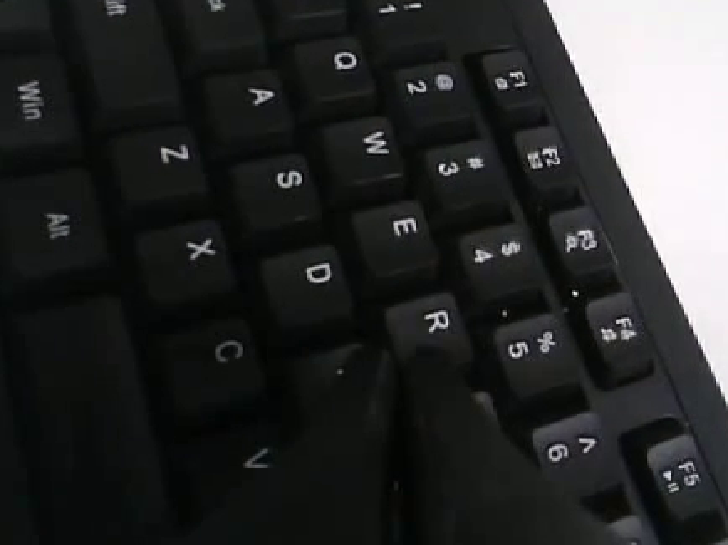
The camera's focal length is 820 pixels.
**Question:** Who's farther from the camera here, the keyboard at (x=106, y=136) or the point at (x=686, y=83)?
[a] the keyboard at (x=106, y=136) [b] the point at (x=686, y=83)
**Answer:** b

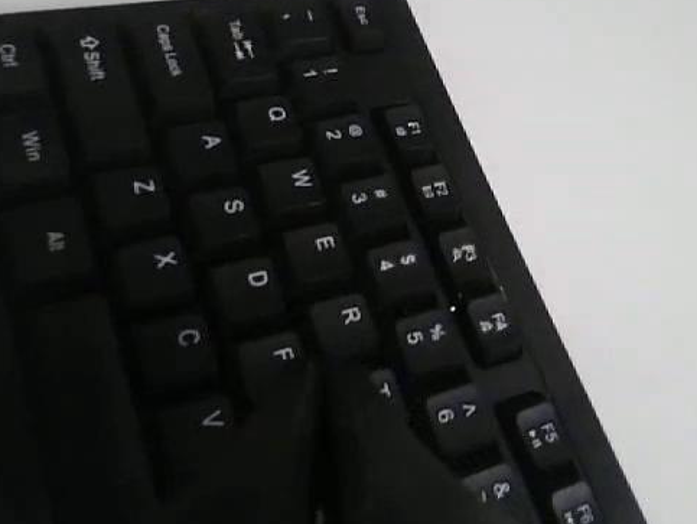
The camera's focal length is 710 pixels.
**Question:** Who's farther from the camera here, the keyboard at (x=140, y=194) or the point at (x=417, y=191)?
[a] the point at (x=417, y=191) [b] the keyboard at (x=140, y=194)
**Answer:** a

